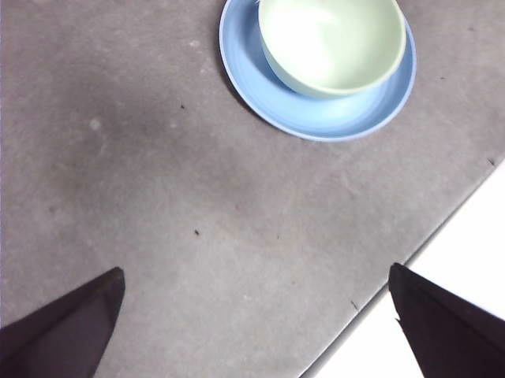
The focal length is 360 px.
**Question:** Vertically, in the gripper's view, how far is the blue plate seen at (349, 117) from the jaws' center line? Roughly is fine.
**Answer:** 0.01 m up.

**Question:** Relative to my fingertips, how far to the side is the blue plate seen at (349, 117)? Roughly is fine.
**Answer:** 0.09 m to the right.

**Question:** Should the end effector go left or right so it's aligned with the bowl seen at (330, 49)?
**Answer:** Right.

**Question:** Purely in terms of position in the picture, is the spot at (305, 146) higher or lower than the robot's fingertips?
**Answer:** Higher.

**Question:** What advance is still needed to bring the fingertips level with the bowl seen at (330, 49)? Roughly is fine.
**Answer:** About 0.31 m.

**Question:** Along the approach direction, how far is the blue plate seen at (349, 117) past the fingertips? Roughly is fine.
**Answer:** About 0.27 m.

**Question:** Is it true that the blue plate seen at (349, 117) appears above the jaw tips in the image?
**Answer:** Yes.

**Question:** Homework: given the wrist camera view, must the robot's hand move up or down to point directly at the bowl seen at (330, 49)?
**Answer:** Up.

